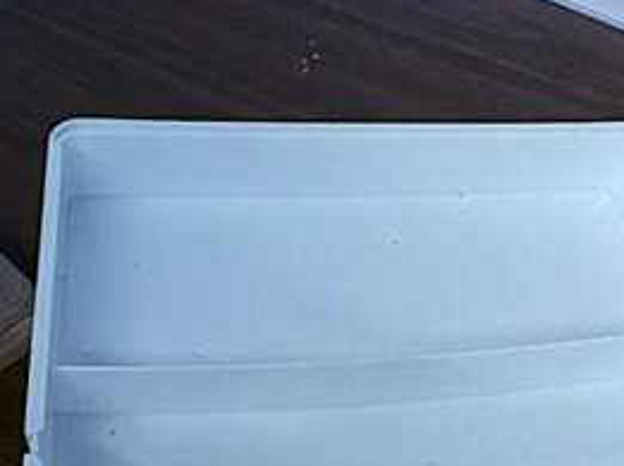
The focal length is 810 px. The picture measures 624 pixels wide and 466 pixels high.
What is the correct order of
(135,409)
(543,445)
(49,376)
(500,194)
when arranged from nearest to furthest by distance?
(49,376)
(135,409)
(543,445)
(500,194)

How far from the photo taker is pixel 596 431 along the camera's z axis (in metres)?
0.30

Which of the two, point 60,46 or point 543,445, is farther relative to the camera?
point 60,46

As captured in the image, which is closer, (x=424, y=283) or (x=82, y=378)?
(x=82, y=378)

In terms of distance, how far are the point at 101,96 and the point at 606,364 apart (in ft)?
0.84

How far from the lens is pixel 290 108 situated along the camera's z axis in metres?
0.39

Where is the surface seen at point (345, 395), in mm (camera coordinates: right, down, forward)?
(13, 58, 288)

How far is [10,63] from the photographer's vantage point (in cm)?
38.0

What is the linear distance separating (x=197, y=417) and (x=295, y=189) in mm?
113

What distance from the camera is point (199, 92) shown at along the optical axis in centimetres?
38.8

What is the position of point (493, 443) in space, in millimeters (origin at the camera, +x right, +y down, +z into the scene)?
(68, 78, 291)

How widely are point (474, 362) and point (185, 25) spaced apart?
241 millimetres

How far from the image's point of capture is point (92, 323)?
0.29 metres

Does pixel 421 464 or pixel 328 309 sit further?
pixel 328 309

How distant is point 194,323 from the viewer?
30.2 cm

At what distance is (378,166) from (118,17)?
17.3 cm

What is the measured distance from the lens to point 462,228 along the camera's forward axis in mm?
356

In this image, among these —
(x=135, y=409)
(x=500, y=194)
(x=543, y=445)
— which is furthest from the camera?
(x=500, y=194)

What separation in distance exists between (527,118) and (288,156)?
152 millimetres

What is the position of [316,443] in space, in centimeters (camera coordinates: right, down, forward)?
(0.3, 7.4, 28.0)

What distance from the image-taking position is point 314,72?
0.41 metres

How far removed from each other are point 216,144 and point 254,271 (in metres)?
0.05

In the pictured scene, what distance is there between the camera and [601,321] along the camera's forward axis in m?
0.34
